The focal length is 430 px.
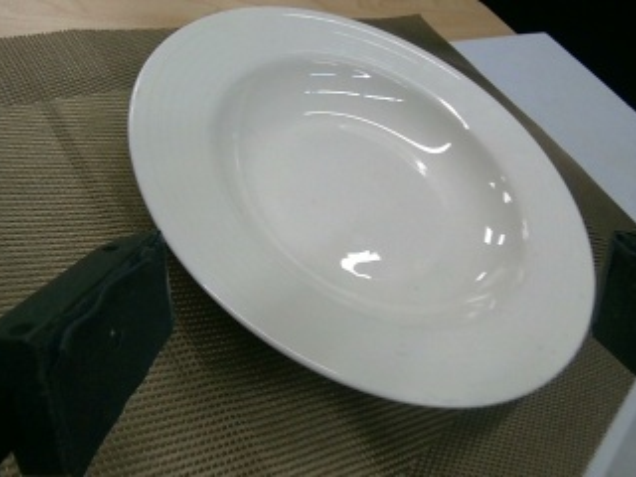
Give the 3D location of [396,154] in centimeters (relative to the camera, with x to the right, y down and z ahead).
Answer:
(4.4, -4.7, 23.7)

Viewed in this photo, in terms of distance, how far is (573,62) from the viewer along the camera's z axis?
1.506ft

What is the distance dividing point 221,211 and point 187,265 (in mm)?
29

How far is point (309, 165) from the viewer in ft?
0.689

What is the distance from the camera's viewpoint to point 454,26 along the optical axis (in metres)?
0.417

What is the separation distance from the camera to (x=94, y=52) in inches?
8.47

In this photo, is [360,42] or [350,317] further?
[360,42]

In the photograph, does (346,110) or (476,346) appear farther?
(346,110)

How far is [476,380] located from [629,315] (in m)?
0.070

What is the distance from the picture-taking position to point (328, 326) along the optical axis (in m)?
0.135

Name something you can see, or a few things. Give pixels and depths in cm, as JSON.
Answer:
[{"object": "woven placemat", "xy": [24, 179], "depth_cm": 16.4}, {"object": "plate", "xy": [362, 199], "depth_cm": 21.1}]

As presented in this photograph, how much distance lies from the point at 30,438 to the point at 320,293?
0.320 feet

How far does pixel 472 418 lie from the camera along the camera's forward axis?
6.70 inches

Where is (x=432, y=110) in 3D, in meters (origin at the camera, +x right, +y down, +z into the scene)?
(0.066, -0.074, 0.246)

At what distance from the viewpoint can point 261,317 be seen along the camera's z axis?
125mm

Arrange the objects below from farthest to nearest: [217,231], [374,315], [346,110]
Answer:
1. [346,110]
2. [374,315]
3. [217,231]

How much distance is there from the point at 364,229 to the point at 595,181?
8.92 inches

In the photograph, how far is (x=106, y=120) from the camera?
19.3 centimetres
